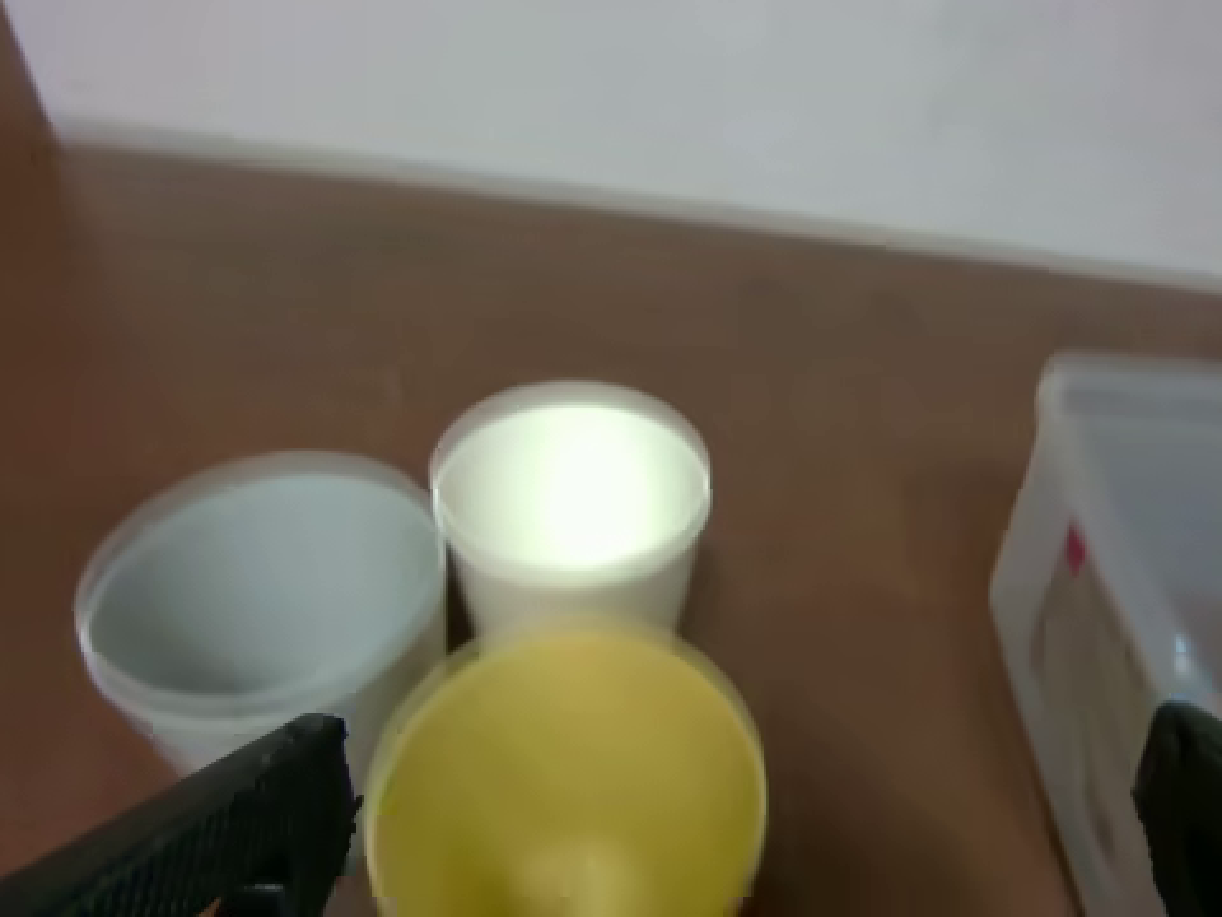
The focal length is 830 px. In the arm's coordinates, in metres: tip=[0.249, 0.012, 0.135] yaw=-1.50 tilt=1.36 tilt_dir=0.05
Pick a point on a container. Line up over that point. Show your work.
Container: pixel (260, 589)
Where the gripper would land: below the picture
Gap right in the picture: about -0.121 m
Gap up in the picture: about 0.107 m
Picture right, in the arm's axes = (cos(yaw), sin(yaw)) = (cos(-1.50), sin(-1.50)) = (0.071, -0.997)
Picture up, in the arm's axes = (-sin(yaw), cos(yaw)) = (0.997, 0.071)
Move = gap right * picture right + gap up * picture up = -0.121 * (0.071, -0.997) + 0.107 * (0.997, 0.071) = (0.098, 0.128) m
Target = tip + move = (0.249, 0.012) + (0.098, 0.128) = (0.347, 0.140) m
Length of the move = sqrt(0.098^2 + 0.128^2) = 0.161 m
Lined up already (within 0.02 m)? 0.161 >= 0.02, so no
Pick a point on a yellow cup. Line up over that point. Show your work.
Yellow cup: pixel (630, 747)
Where the gripper would land: below the picture
Gap right in the picture: about -0.012 m
Gap up in the picture: about 0.060 m
Picture right, in the arm's axes = (cos(yaw), sin(yaw)) = (cos(-1.50), sin(-1.50)) = (0.071, -0.997)
Picture up, in the arm's axes = (-sin(yaw), cos(yaw)) = (0.997, 0.071)
Move = gap right * picture right + gap up * picture up = -0.012 * (0.071, -0.997) + 0.060 * (0.997, 0.071) = (0.059, 0.016) m
Target = tip + move = (0.249, 0.012) + (0.059, 0.016) = (0.308, 0.028) m
Length of the move = sqrt(0.059^2 + 0.016^2) = 0.061 m
Lined up already (within 0.02 m)? 0.061 >= 0.02, so no
